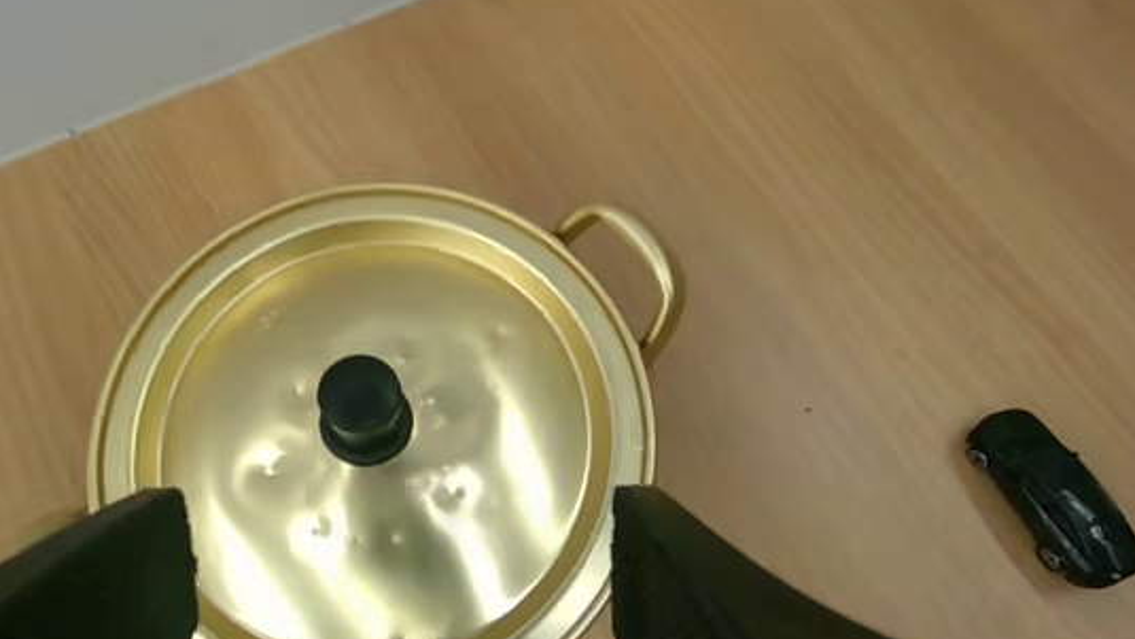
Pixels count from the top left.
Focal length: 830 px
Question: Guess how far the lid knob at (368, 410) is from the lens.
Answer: around 22.2 centimeters

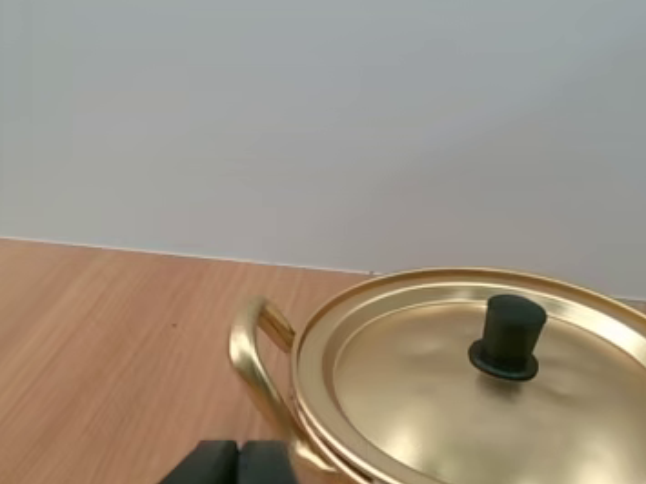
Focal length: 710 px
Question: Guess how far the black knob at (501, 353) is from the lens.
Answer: around 26.4 centimeters

